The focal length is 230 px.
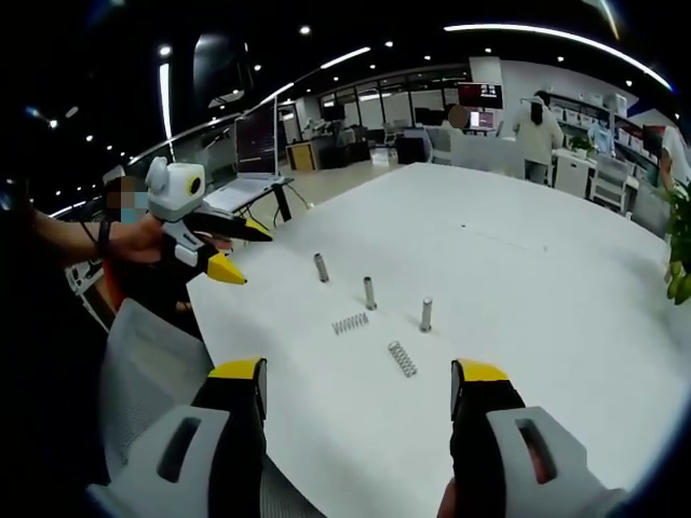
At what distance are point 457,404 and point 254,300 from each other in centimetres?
41.9

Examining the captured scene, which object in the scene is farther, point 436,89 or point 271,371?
point 436,89

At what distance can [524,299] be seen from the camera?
0.977 ft

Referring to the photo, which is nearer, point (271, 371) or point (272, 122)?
point (271, 371)

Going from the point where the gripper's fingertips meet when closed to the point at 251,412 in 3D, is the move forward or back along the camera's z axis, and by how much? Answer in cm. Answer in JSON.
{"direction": "back", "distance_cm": 6.8}

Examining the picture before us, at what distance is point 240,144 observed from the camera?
0.673 m

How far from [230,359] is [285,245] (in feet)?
1.114

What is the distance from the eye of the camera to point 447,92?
409.3 cm

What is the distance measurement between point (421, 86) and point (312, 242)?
237.54 inches

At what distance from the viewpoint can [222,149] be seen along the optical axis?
4615 millimetres

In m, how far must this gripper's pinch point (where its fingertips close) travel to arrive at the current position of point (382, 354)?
0.170

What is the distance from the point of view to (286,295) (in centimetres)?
41.2

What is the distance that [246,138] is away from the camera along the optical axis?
62.4 centimetres

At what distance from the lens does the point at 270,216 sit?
113.11 inches

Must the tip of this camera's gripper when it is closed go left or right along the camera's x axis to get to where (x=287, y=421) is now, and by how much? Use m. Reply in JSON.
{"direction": "left", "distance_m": 0.084}

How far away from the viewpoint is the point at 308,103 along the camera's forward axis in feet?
16.291

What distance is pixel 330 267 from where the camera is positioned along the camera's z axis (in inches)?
18.21

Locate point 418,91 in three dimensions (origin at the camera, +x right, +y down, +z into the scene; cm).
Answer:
(161.5, -434.5, 439.2)

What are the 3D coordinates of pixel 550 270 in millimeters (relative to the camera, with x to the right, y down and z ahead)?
(389, 14, 330)

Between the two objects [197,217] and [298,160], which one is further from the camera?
[298,160]

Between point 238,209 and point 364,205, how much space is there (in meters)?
0.379

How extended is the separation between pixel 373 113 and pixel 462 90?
332.4 cm

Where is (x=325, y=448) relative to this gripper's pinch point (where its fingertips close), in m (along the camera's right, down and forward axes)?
(-0.035, 0.140, 0.062)

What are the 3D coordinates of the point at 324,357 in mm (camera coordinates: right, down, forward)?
(-41, 129, 291)

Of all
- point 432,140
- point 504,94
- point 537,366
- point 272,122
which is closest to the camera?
point 537,366

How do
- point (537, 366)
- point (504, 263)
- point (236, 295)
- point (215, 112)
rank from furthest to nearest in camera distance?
point (215, 112)
point (236, 295)
point (504, 263)
point (537, 366)

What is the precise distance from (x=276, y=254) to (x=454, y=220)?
45.4 centimetres
